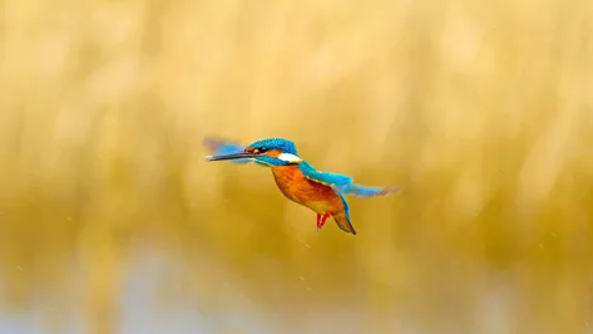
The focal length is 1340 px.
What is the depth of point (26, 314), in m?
1.043
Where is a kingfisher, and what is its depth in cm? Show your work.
Pixel: (300, 178)
Edge pixels: (207, 138), (398, 191)
Size in pixels = sqrt((398 - 207)^2 + (191 - 138)^2) = 198 px
Actual size: about 15.7 cm
Distance = focal length * actual size / size in pixels = 1340 * 15.7 / 198 = 106.3 cm
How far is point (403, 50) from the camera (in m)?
1.106
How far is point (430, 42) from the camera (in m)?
1.107
